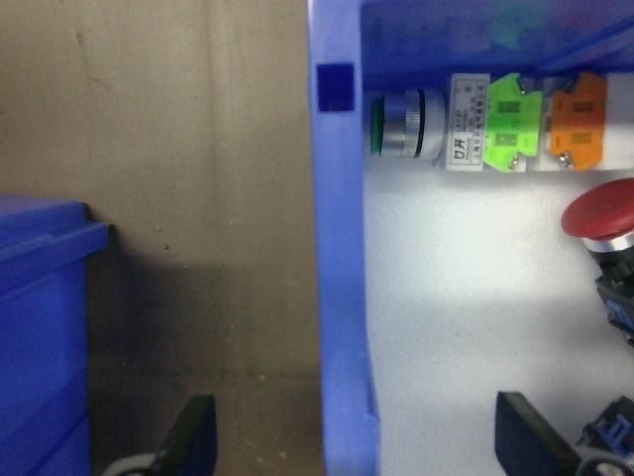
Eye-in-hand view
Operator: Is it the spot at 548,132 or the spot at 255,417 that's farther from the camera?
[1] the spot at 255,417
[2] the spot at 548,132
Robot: [1]
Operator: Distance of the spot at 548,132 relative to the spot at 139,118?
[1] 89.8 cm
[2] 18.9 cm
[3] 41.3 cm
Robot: [2]
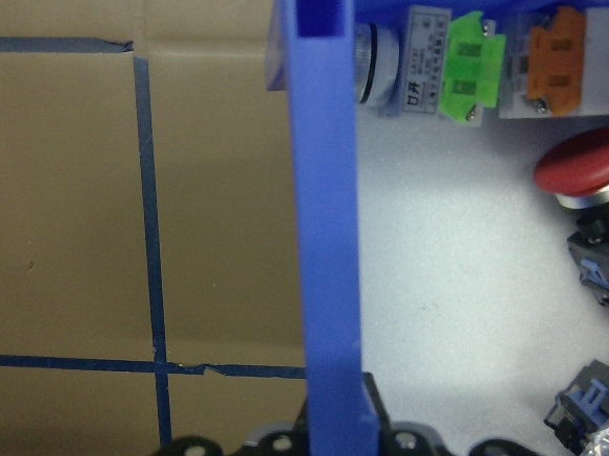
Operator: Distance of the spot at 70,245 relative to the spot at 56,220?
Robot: 2.1 cm
